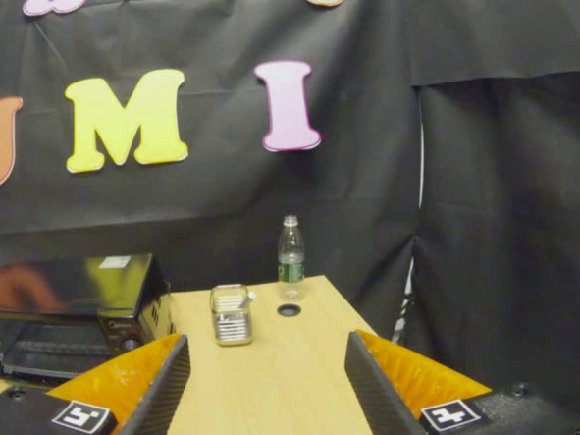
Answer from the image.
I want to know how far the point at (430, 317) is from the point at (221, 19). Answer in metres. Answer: The distance is about 1.374 m.
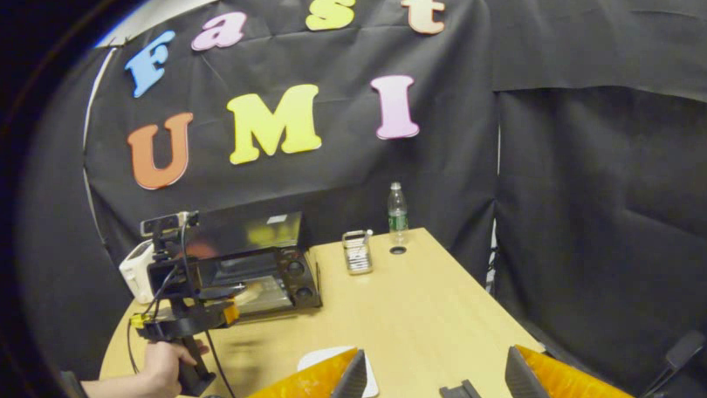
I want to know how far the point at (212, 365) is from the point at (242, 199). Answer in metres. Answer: The distance is about 0.736 m.
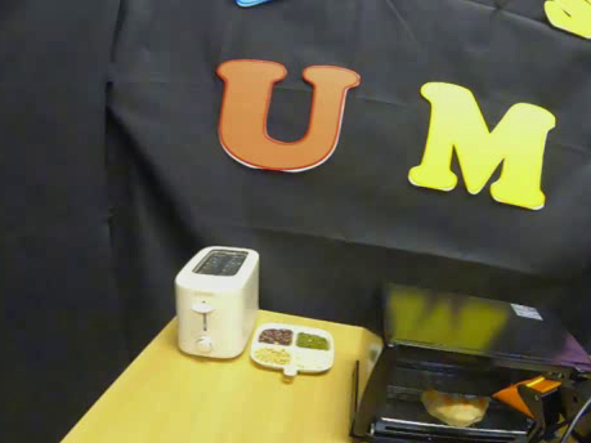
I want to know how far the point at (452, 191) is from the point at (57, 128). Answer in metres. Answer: The distance is about 0.843 m.
